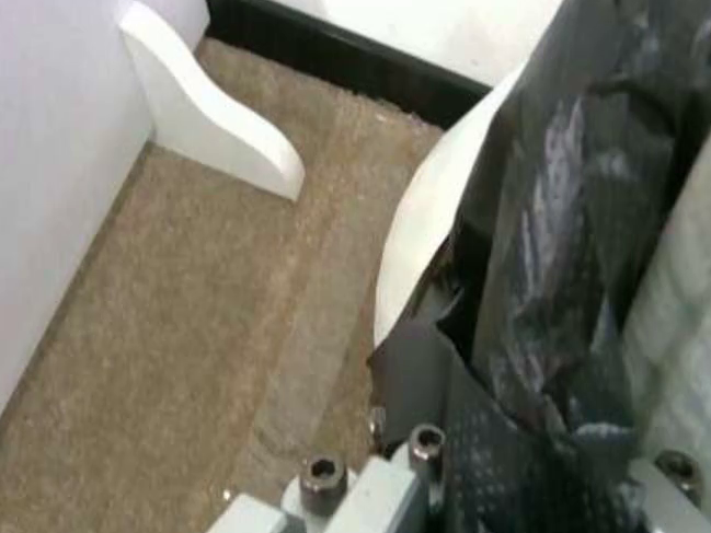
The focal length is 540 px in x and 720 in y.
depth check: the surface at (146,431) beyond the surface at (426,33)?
nope
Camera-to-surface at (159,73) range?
45.0 cm
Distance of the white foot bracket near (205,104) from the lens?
45.7 cm
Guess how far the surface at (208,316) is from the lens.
44.5 cm
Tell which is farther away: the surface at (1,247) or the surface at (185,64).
the surface at (185,64)
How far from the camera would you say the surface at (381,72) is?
50.8 cm
